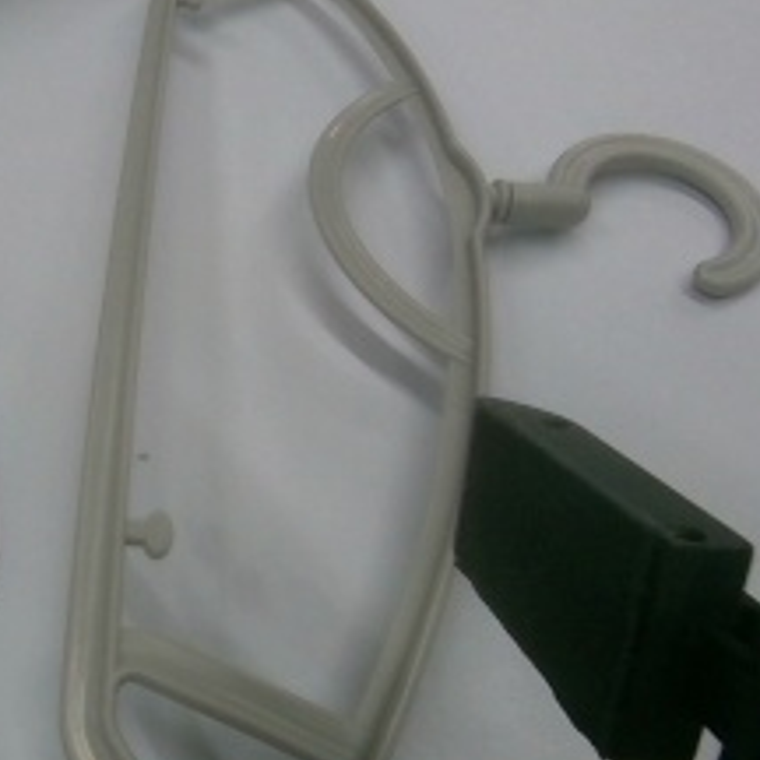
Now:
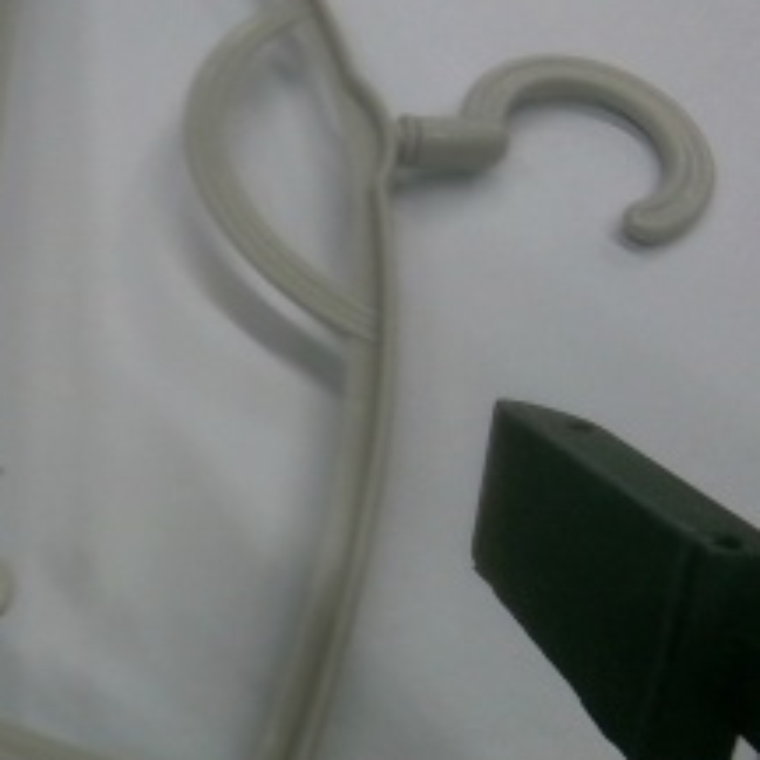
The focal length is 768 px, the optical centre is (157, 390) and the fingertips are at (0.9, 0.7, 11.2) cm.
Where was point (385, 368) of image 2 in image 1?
[479, 388]
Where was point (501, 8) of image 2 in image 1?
[585, 93]
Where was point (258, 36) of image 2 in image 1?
[369, 112]
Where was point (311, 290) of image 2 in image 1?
[416, 320]
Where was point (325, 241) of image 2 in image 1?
[427, 281]
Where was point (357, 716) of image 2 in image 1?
[450, 669]
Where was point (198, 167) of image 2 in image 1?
[320, 214]
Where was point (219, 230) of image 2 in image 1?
[337, 267]
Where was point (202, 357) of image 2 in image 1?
[318, 373]
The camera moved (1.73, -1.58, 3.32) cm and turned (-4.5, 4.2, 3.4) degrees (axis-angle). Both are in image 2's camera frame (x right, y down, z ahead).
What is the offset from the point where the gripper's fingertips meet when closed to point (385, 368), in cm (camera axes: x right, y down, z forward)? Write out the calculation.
Same point in image 1: (479, 388)
Lens distortion: small
With the camera's turn undone = (479, 388) rotated by (4.5, -4.2, -3.4) degrees = (413, 311)
Shift in y = 311 - 368 = -57 px
Pixels from centre = 311 - 390 = -79 px
Depth = (focal length * move down - pixels from centre * move ahead) / shift = (768 * (-1.58) - (-79) * 3.32) / (-57) = (-1213.44 - (-262.28)) / (-57) = -951.16 / (-57) = 16.7 cm
Right of the camera = (x - centre x) * depth / focal length = (385 - 157) * 16.7 / 768 = 5.0 cm
Down from the camera = (y - centre y) * depth / focal length = (368 - 390) * 16.7 / 768 = -0.5 cm
From the fingertips = (right, down, depth) - fingertips = (5.0, -0.5, 16.7) - (0.9, 0.7, 11.2) = (4.1, -1.2, 5.5) cm
Between the fingers? no
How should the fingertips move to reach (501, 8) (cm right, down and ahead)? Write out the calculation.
Same point in image 1: (585, 93)
Lens distortion: small
With the camera's turn undone = (585, 93) rotated by (4.5, -4.2, -3.4) degrees = (508, 10)
Shift in x = 508 - 501 = 7 px, too small to triangulate
Depth by eye ~ 23.5 cm
Right of the camera = (x - centre x) * depth / focal length = (501 - 157) * 23.5 / 768 = 10.5 cm
Down from the camera = (y - centre y) * depth / focal length = (8 - 390) * 23.5 / 768 = -11.7 cm
From the fingertips = (right, down, depth) - fingertips = (10.5, -11.7, 23.5) - (0.9, 0.7, 11.2) = (9.6, -12.4, 12.3) cm
Between the fingers? no
